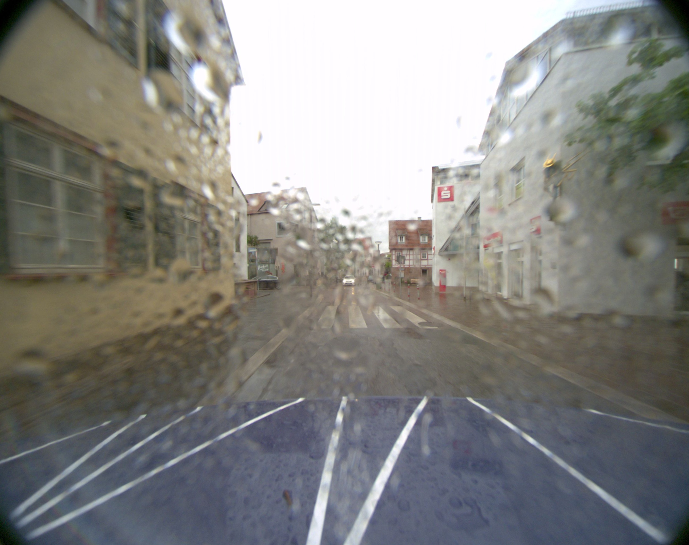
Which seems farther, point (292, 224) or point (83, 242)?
point (292, 224)

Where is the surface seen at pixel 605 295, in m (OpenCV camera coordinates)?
(8.05, 0.63, 7.49)

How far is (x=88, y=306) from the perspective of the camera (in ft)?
9.83

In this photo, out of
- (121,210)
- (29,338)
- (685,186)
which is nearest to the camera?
(29,338)

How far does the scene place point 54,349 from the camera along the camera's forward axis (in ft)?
8.72

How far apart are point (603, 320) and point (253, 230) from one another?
130ft

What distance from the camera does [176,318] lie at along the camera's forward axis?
4.50 m

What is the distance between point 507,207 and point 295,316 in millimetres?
11302

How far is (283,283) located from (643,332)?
23.6 meters

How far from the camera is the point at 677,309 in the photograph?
713 cm

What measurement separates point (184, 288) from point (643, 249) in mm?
12369

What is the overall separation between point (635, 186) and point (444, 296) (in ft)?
42.5

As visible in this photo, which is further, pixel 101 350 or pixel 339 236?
pixel 339 236

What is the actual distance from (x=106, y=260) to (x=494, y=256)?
51.0 ft

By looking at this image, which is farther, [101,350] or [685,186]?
[685,186]

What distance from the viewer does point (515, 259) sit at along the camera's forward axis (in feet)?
37.6

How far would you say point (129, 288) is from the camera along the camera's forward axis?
356 cm

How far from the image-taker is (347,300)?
49.8 feet

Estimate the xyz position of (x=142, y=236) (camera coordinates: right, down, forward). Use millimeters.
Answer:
(-3201, -597, 3798)

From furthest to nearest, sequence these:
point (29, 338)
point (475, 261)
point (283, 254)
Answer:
point (283, 254) → point (475, 261) → point (29, 338)

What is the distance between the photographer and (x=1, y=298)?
2.20m

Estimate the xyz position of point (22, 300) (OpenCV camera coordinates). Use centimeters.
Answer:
(-321, 25, 240)

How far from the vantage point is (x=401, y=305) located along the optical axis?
513 inches
